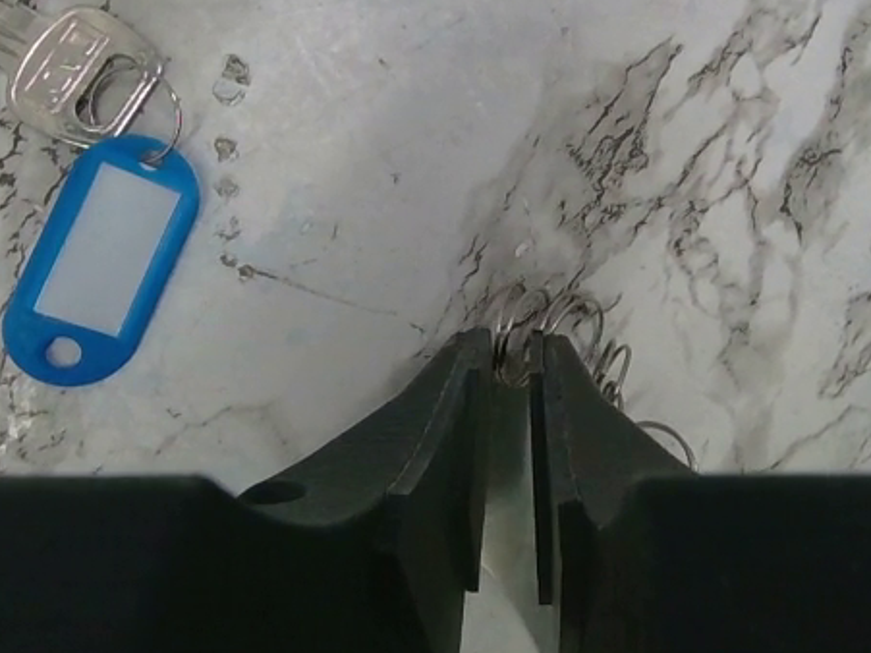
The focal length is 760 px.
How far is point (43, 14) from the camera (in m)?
0.136
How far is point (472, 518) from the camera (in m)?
0.134
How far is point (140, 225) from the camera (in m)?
0.141
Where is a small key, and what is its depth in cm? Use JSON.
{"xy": [60, 58], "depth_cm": 13.6}
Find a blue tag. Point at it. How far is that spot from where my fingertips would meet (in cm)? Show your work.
Where the fingertips would meet: pixel (510, 352), depth ≈ 14.9 cm
Blue tag: pixel (99, 267), depth ≈ 13.9 cm
Ahead = object depth − fingertip depth = 13.9 − 14.9 = -1.0 cm
Right of the fingertips ≈ -7.6 cm
Down from the fingertips ≈ -1.7 cm
Total distance = √(ahead² + right² + down²) = √((-1.0)² + (-7.6)² + (-1.7)²) = 7.9 cm
